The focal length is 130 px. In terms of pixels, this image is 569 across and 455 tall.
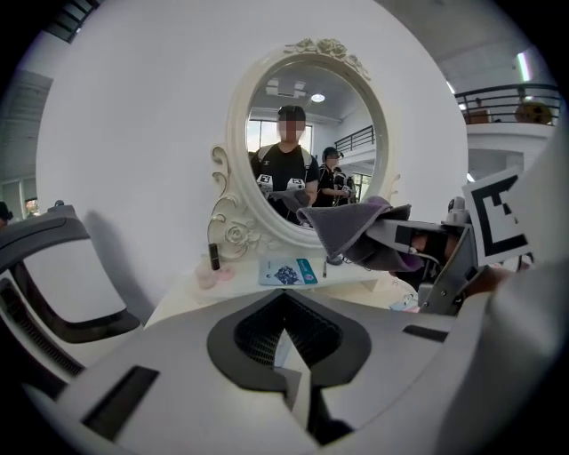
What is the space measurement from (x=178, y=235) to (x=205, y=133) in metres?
0.311

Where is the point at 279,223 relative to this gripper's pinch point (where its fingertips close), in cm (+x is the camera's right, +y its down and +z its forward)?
(-1.7, -5.9, 25.0)

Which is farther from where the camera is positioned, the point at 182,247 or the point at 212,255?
the point at 182,247

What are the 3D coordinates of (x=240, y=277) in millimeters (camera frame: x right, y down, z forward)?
(-108, 133, 320)

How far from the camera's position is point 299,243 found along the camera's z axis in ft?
1.266

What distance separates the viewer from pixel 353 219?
138 millimetres

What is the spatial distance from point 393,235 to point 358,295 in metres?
0.354

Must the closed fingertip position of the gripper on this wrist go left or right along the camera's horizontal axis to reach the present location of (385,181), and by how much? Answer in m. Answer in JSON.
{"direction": "right", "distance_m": 0.341}

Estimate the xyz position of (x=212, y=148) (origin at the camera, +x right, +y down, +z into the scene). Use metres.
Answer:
(-0.171, -0.188, 0.279)

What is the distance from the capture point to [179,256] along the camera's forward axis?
0.382 meters

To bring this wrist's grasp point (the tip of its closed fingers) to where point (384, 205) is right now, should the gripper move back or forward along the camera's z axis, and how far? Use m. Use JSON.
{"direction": "forward", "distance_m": 0.028}

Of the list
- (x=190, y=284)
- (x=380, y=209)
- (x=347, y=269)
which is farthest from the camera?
(x=347, y=269)

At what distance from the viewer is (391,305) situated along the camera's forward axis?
0.316 m

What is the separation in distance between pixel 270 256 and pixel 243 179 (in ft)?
0.767

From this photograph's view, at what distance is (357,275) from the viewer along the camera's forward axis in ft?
1.148

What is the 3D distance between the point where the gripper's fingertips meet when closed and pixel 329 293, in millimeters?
351

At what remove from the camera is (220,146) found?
27.7 centimetres

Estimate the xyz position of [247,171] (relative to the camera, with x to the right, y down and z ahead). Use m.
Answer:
(-0.087, -0.134, 0.309)

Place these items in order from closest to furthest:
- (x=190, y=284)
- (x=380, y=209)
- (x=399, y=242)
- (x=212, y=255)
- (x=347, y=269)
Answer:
(x=399, y=242)
(x=380, y=209)
(x=190, y=284)
(x=212, y=255)
(x=347, y=269)

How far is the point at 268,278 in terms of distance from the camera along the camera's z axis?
1.054ft

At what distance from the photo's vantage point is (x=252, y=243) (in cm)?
37.7

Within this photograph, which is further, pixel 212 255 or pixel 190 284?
pixel 212 255

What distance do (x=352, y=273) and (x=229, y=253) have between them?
1.191 ft

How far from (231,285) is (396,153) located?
0.667m

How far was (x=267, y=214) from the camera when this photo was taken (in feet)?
1.138

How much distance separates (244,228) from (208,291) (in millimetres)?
179
